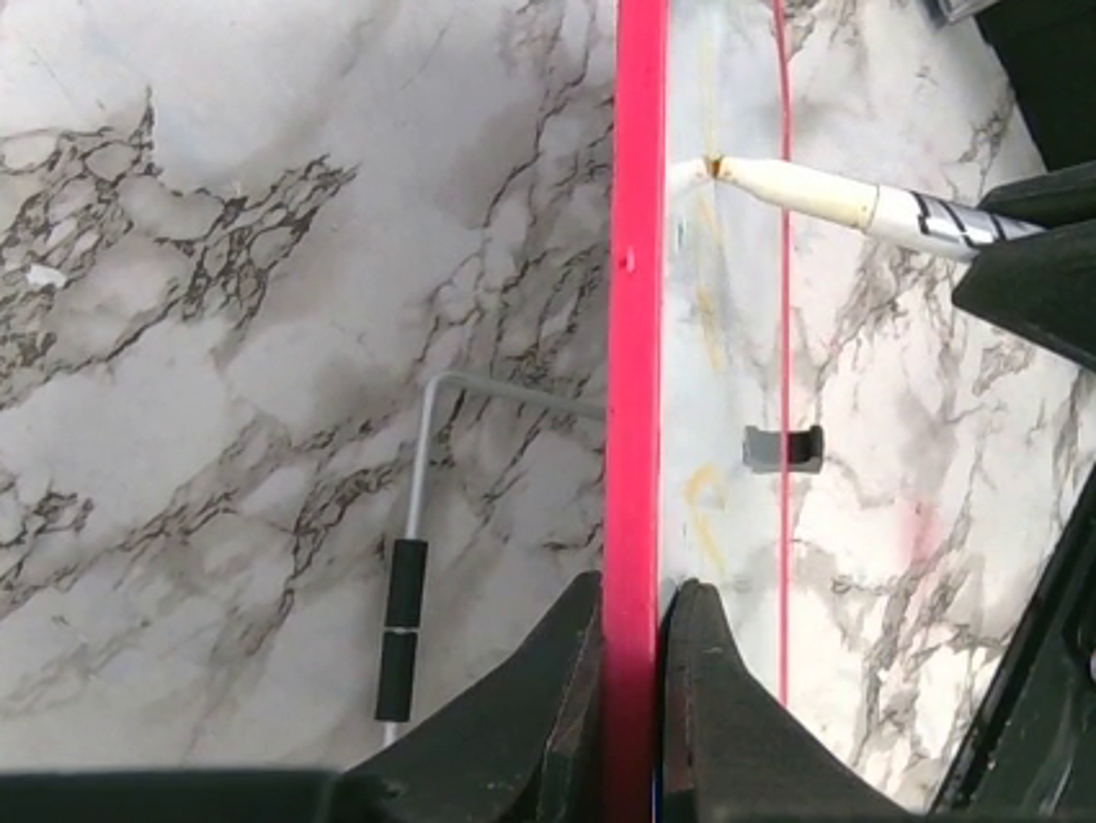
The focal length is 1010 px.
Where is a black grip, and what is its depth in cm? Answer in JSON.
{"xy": [398, 654], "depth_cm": 29.9}
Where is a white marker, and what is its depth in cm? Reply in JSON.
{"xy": [914, 220], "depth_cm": 18.3}
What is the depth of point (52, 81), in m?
0.250
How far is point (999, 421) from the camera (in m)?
0.543
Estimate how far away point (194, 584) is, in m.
0.267
